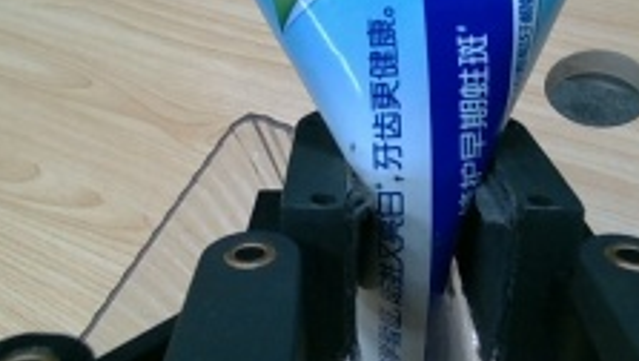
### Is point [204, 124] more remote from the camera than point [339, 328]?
Yes

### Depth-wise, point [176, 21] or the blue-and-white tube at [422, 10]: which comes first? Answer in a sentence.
It looks like the blue-and-white tube at [422, 10] is nearer.

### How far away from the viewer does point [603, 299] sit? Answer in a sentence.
It's 6.5 cm away.

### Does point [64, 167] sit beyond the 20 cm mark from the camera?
Yes

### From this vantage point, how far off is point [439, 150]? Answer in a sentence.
I'd estimate 8.3 cm.

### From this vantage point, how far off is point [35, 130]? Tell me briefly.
Close to 36.9 cm.

